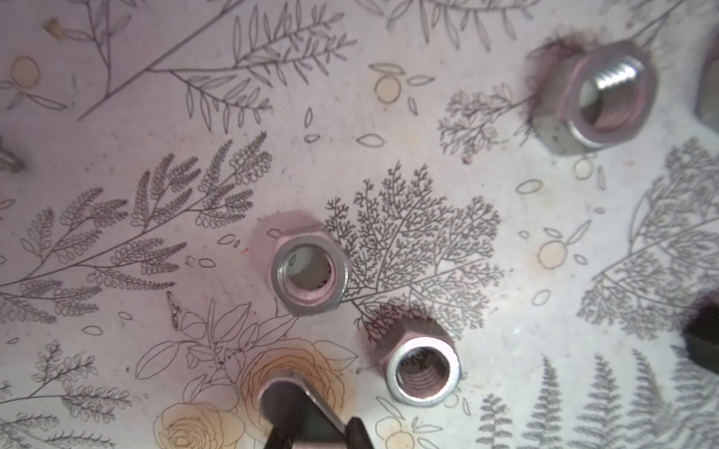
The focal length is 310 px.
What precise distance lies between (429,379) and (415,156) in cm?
6.7

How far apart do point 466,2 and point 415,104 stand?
28 millimetres

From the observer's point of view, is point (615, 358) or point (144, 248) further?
point (615, 358)

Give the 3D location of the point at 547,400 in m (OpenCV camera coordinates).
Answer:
(0.066, 0.059, 0.114)

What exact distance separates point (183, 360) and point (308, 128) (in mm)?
85

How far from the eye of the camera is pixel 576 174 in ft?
0.345

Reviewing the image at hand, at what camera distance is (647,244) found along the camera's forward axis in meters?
0.110

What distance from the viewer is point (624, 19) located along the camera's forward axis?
102mm

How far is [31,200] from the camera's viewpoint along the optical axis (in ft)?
0.287

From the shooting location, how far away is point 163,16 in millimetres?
87

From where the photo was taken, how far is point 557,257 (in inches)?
4.24

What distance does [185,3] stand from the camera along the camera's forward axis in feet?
0.287

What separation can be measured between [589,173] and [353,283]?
3.11 inches

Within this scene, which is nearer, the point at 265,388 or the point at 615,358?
the point at 265,388

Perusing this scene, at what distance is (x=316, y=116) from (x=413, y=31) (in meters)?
0.035

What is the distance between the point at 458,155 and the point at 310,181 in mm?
46

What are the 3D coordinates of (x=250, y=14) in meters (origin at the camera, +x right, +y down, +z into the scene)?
(-0.032, -0.055, 0.090)

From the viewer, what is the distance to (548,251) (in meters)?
0.107

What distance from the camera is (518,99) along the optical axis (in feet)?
0.331

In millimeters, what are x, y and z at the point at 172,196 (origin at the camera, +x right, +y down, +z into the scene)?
(-59, -8, 92)
